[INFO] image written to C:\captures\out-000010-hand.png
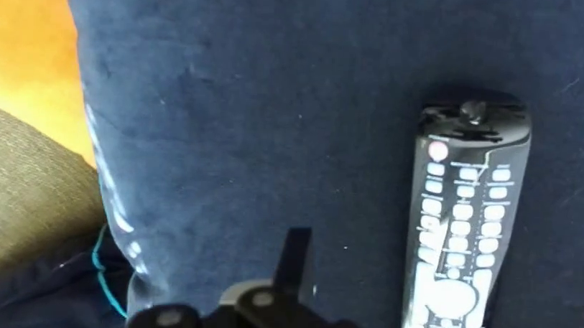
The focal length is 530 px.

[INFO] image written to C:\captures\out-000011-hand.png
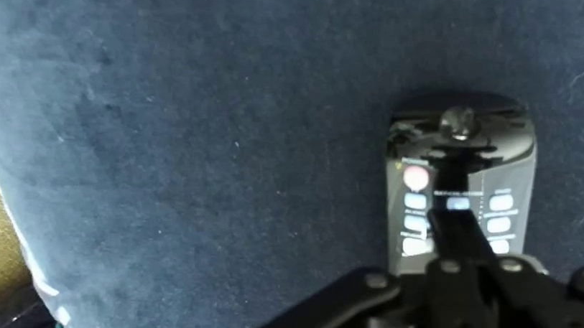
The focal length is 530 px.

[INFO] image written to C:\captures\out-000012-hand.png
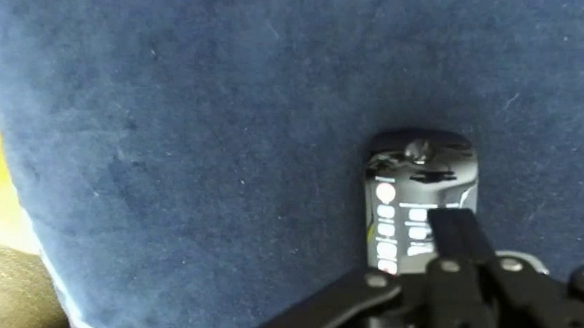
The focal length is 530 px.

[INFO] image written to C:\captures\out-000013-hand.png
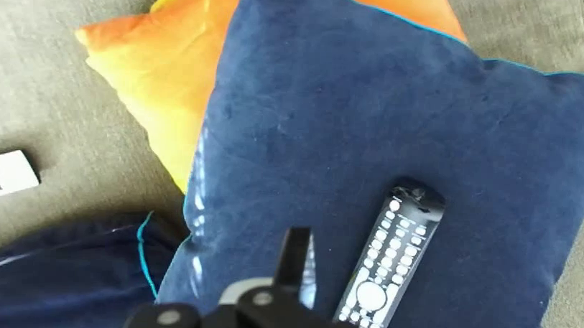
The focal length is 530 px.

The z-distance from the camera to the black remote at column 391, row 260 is 42.8 cm.
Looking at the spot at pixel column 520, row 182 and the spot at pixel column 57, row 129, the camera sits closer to the spot at pixel column 520, row 182.
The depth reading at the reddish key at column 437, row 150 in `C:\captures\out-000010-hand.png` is 22.3 cm.
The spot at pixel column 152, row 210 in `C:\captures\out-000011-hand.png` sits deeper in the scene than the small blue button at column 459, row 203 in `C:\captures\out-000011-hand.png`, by 4.7 cm.
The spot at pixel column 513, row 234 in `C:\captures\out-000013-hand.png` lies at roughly 45.1 cm from the camera.
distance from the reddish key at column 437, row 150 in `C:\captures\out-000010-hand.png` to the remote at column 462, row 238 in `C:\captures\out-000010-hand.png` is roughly 4.7 cm
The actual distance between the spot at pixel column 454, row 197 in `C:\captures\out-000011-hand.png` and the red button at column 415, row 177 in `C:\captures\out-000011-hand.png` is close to 1.4 cm.
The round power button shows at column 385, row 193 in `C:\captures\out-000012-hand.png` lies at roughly 21.6 cm from the camera.
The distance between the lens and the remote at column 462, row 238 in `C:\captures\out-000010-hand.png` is 24.0 cm.
